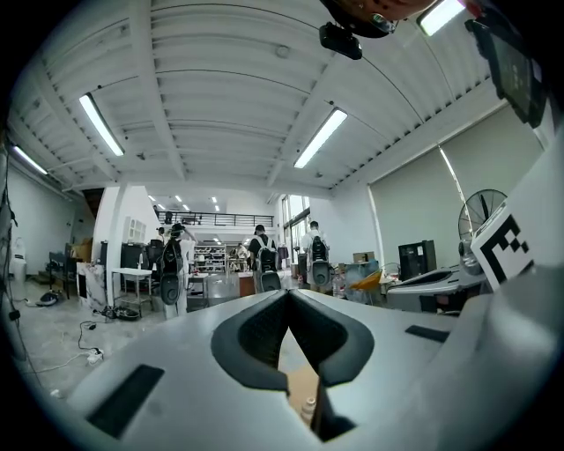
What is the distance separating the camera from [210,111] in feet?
4.057

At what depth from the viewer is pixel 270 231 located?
5.730 m

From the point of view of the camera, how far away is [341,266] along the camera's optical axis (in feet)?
9.710

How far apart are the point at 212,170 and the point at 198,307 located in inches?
102.74

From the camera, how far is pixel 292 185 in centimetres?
316.8

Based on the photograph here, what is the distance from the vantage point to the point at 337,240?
344.2cm

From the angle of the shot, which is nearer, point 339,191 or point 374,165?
point 374,165

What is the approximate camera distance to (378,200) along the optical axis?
2535mm

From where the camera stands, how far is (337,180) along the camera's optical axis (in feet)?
10.301

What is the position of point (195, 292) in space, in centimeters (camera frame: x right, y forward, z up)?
(-155.3, 190.9, -115.5)

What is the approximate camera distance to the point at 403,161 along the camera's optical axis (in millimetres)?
1775

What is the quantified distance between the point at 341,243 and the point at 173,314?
3740 millimetres

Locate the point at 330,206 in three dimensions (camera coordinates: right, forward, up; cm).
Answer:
(130.4, 374.6, 54.7)

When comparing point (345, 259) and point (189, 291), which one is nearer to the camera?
point (189, 291)

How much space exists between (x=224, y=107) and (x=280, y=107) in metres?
0.699

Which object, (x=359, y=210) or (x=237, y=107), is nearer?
(x=237, y=107)

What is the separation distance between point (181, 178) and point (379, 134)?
12.088ft

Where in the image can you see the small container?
(307, 409)
